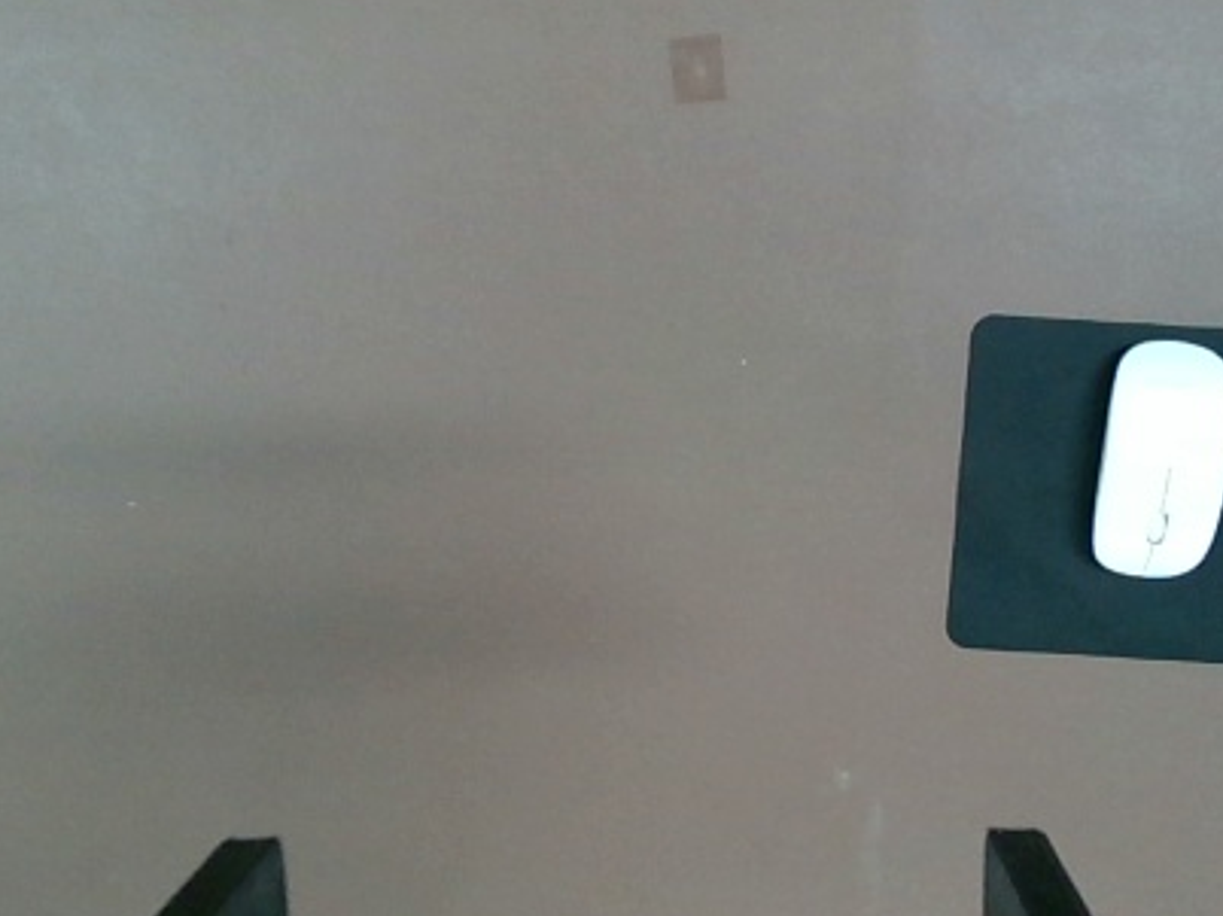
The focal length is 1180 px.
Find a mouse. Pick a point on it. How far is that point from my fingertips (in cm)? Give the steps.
Where the fingertips would meet: pixel (641, 854), depth ≈ 16.4 cm
Mouse: pixel (1169, 424), depth ≈ 54.5 cm
Ahead = object depth - fingertip depth = 54.5 - 16.4 = 38.1 cm
Right of the fingertips ≈ 22.1 cm
Down from the fingertips ≈ -5.5 cm
Total distance = √(ahead² + right² + down²) = √(38.1² + 22.1² + (-5.5)²) = 44.4 cm
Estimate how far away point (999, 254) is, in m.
0.548
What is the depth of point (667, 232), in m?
0.551
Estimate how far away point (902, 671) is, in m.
0.576
